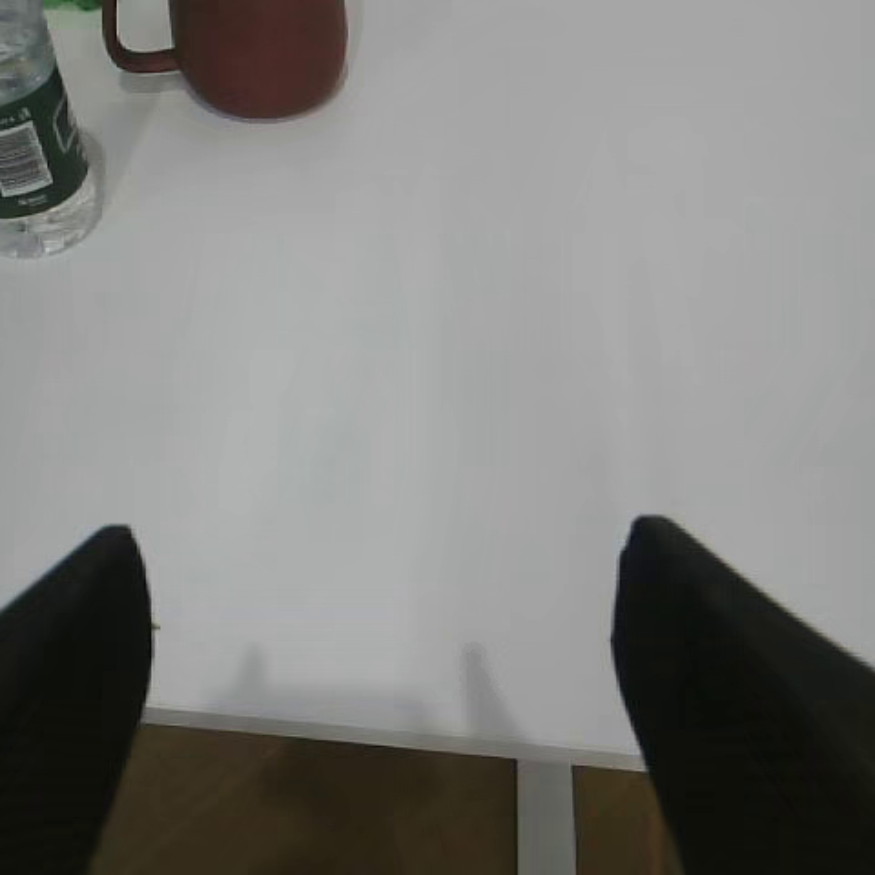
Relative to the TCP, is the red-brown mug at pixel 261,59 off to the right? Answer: No
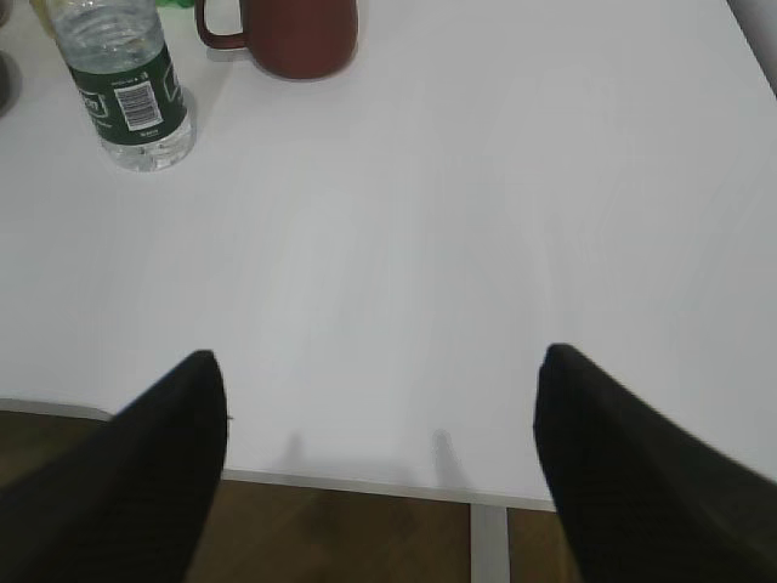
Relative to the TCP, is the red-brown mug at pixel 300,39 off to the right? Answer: No
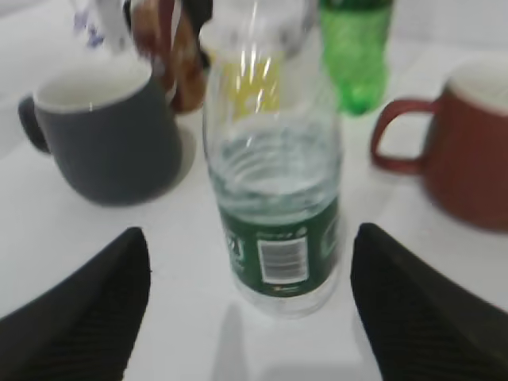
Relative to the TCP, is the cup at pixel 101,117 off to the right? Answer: No
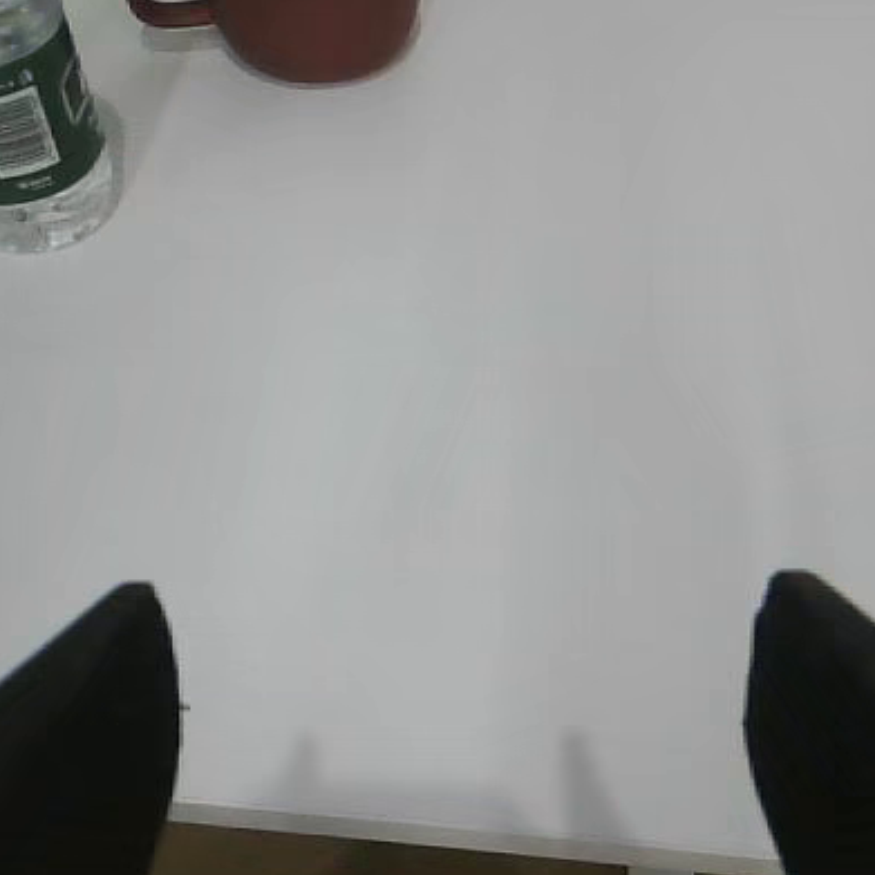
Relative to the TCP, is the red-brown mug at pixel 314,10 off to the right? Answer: No
